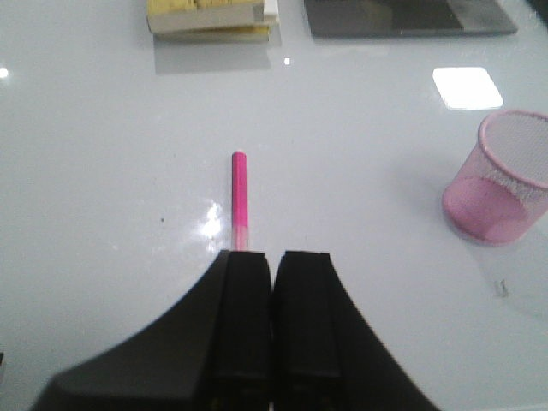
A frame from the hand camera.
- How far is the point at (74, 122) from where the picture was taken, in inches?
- 18.4 in
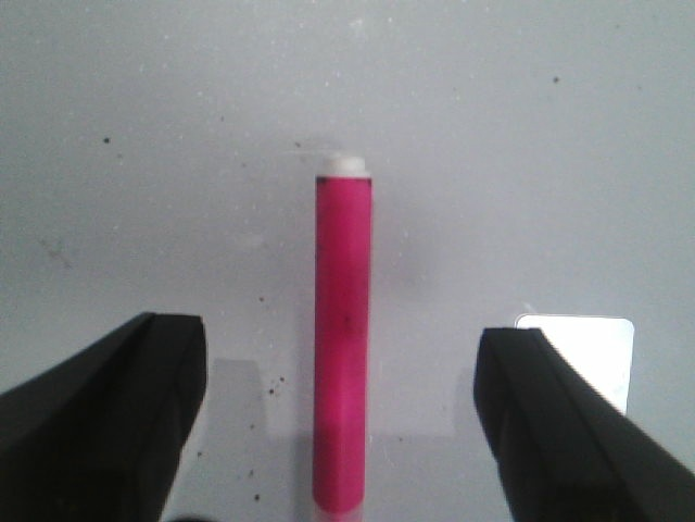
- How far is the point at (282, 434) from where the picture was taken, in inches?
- 6.5 in
